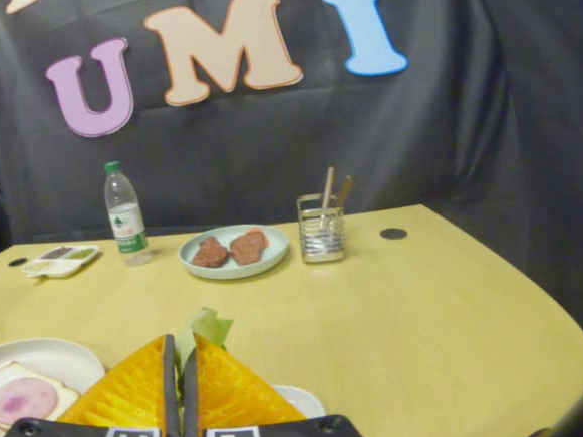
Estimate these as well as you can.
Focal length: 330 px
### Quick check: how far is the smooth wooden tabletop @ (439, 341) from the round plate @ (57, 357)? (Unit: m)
I'd say 0.462 m.

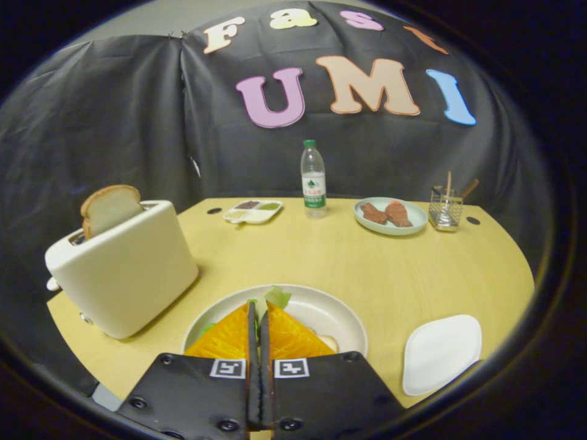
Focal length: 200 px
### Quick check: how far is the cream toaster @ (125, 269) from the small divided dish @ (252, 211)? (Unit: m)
I'd say 0.451 m.

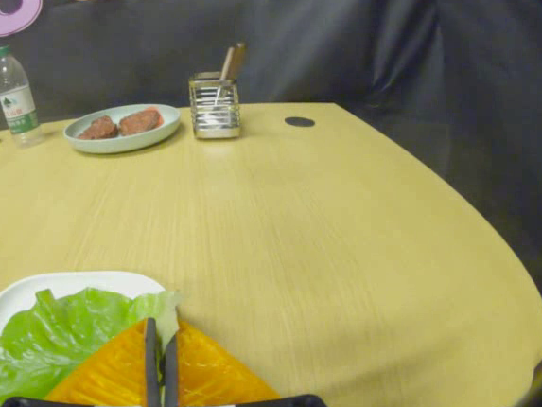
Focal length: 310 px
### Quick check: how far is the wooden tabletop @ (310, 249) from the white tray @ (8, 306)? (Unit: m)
I'd say 0.260 m.

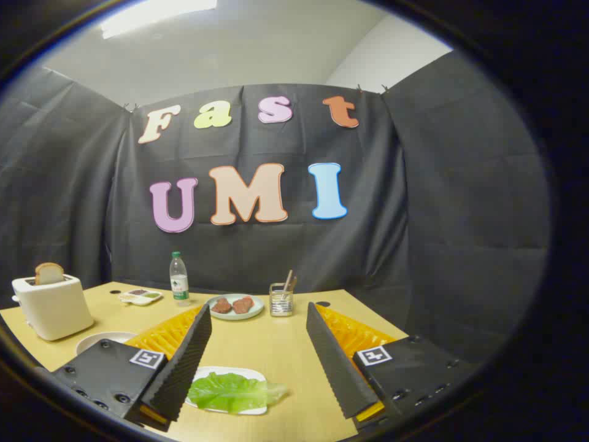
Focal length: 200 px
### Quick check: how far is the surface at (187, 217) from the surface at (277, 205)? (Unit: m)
I'd say 0.483 m.

